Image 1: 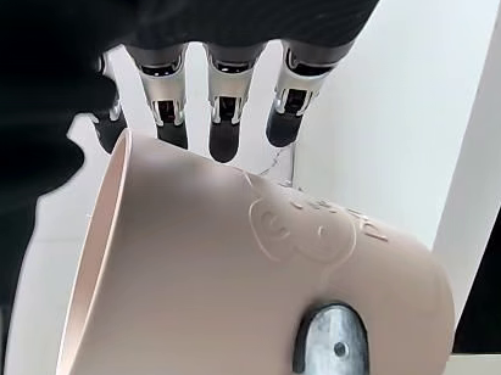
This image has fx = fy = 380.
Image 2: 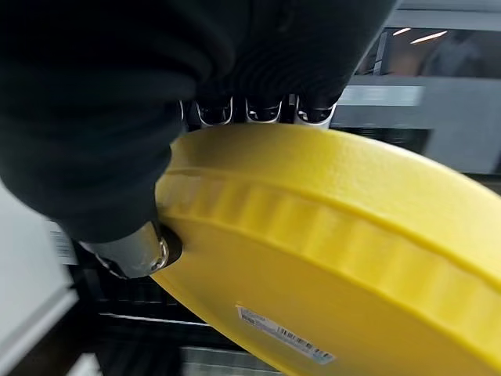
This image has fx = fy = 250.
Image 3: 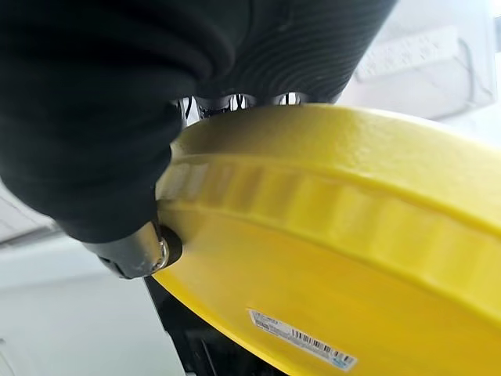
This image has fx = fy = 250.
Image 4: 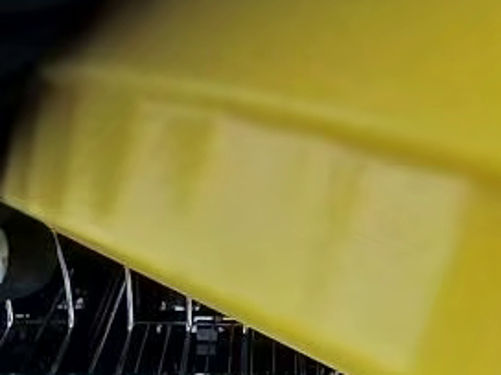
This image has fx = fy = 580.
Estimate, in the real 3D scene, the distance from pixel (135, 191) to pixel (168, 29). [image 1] 38 mm
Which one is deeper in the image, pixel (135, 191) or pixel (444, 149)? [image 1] pixel (444, 149)
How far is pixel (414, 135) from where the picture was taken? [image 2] 218 mm
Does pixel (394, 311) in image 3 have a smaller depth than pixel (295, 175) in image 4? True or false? false
